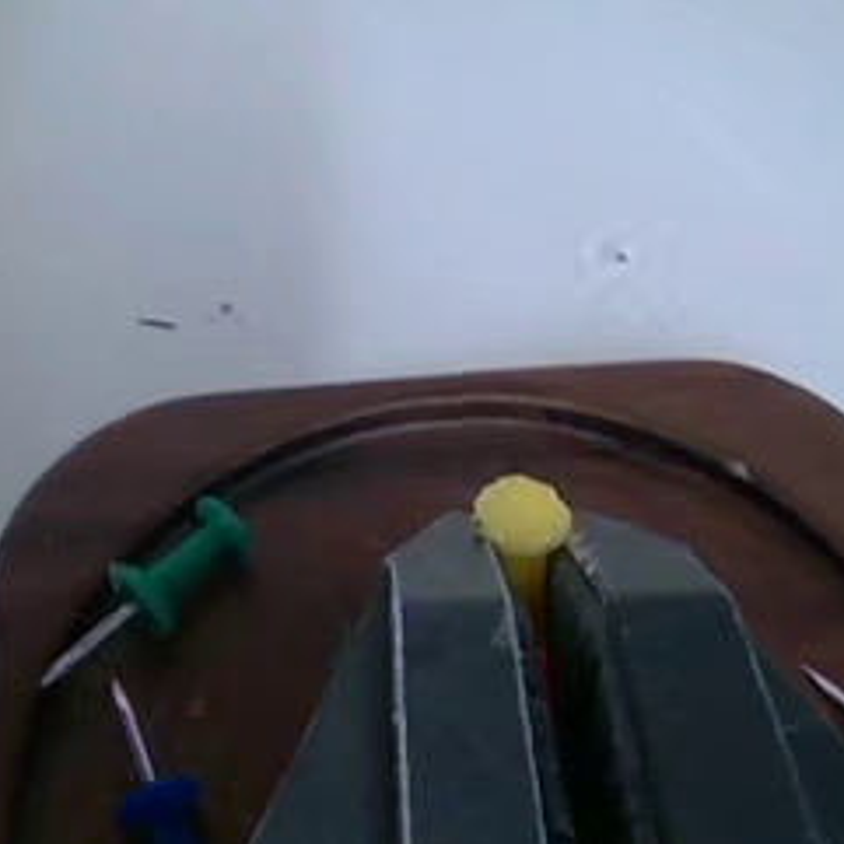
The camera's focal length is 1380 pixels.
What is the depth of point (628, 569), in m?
0.083
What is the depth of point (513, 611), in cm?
8.2
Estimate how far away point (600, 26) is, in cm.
18.4
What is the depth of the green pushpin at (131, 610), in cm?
12.5
